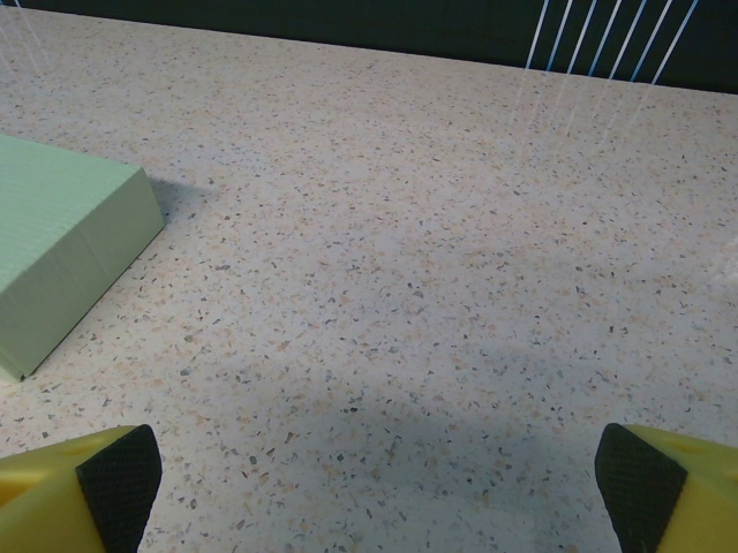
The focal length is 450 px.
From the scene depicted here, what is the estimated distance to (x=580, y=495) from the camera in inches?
6.57

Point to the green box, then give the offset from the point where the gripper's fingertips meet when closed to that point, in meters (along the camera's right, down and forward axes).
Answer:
[63, 248], offset (-0.135, -0.049, 0.101)

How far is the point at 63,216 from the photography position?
19.9 centimetres

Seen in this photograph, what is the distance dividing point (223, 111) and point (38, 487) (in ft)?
1.034

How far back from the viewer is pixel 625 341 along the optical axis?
0.213 metres

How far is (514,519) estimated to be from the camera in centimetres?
16.1

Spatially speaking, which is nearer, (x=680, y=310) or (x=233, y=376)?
(x=233, y=376)

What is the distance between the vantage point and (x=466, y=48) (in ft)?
1.326

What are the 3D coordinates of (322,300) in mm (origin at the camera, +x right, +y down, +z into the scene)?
(-24, 9, 222)

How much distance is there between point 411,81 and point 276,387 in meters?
0.290

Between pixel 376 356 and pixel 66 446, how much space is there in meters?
0.135

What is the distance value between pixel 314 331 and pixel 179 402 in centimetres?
6.4

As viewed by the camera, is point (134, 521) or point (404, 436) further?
point (404, 436)

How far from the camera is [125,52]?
391 millimetres

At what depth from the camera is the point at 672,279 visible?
9.46 inches

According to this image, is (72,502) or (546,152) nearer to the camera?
(72,502)

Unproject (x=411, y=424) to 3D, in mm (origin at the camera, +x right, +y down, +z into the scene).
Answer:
(16, 58, 183)

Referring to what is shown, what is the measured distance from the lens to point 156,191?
10.67 inches
